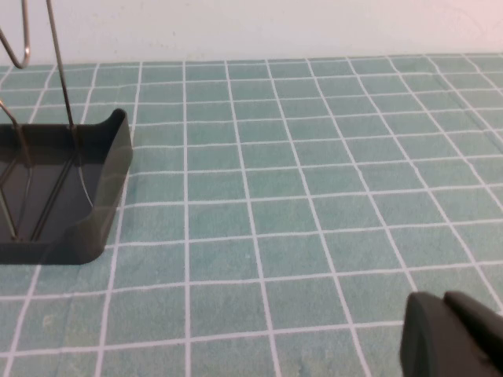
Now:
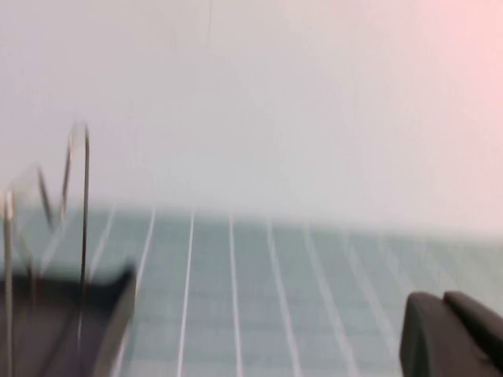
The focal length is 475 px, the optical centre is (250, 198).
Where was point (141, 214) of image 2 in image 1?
[128, 62]
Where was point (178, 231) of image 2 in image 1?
[171, 77]
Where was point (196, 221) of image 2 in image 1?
[188, 66]
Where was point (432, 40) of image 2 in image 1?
out of view
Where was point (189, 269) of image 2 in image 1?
[187, 115]
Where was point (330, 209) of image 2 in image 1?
[335, 35]
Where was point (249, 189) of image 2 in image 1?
[243, 21]
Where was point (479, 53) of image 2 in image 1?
out of view
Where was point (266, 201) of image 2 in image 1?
[263, 33]
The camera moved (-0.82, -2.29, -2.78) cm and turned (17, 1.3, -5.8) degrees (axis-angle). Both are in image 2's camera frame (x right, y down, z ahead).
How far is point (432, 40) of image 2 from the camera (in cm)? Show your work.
In image 1: out of view, so can't triangulate
Depth by eye ≈ 54.6 cm
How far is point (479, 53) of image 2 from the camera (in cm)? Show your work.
In image 1: out of view, so can't triangulate
Depth by eye ≈ 55.6 cm
